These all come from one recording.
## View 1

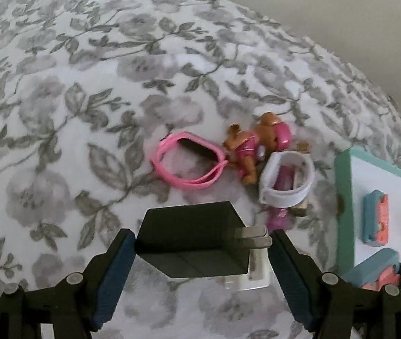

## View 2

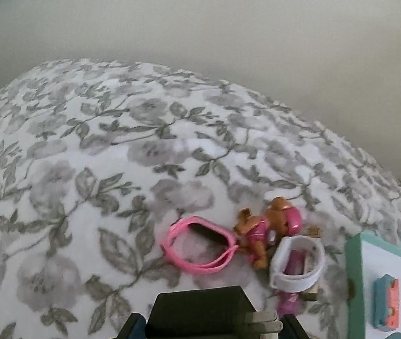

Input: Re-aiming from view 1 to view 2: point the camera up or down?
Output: up
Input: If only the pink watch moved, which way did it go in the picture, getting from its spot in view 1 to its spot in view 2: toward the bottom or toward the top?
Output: toward the bottom
